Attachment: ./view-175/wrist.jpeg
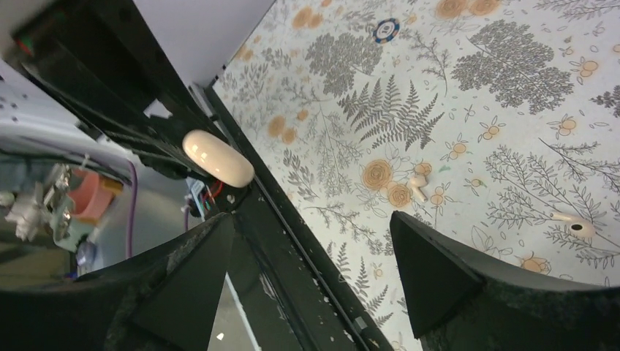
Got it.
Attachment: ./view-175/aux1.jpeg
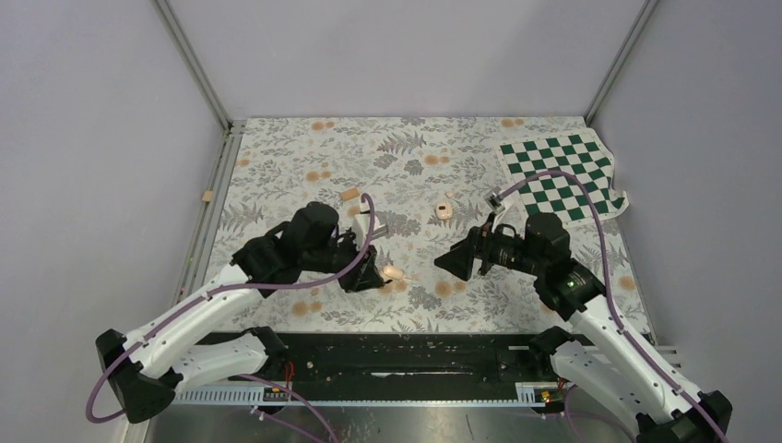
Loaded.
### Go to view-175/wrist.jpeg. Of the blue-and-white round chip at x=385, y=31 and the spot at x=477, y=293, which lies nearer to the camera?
The spot at x=477, y=293.

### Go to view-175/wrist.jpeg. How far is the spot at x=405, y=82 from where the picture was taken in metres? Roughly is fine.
0.41 m.

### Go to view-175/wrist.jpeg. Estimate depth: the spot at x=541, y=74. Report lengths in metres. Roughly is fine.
0.31 m.

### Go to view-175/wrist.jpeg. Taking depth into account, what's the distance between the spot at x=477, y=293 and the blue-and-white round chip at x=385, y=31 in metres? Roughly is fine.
0.45 m.

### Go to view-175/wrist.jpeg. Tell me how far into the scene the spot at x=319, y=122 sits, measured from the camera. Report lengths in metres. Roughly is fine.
0.47 m.

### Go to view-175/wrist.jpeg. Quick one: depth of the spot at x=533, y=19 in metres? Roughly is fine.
0.33 m.

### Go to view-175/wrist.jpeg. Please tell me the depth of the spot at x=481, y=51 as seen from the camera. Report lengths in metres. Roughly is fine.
0.36 m.

